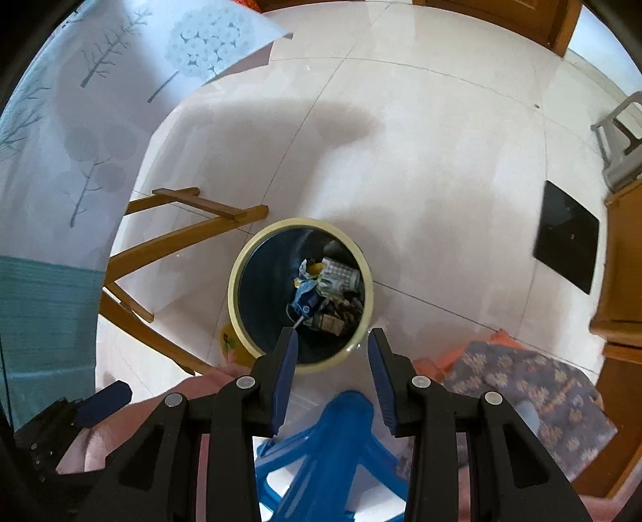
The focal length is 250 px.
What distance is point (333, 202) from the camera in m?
0.77

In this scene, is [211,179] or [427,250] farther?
[211,179]

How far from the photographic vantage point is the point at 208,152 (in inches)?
36.79

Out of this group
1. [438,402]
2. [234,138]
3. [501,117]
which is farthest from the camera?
[234,138]

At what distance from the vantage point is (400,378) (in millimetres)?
87

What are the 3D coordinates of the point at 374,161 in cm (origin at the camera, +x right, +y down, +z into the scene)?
(14.0, -37.2, 73.9)

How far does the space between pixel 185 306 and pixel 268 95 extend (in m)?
1.01

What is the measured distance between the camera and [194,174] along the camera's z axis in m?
0.95

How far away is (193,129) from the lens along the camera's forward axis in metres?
0.99

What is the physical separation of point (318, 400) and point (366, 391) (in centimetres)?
16.1

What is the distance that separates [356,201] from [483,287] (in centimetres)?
46.9

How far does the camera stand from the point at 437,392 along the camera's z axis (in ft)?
0.24

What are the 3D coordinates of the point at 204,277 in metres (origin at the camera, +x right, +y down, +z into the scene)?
(-0.504, 0.008, 0.880)

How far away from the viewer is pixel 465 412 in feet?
0.22

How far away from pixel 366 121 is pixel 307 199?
0.37m

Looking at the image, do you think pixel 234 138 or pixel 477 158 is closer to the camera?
pixel 477 158

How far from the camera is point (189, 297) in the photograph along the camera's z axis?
2.943ft

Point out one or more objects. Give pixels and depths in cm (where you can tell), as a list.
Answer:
- black mat (566, 237)
- blue plastic stool (341, 433)
- patterned cloth (521, 385): 26.4 cm
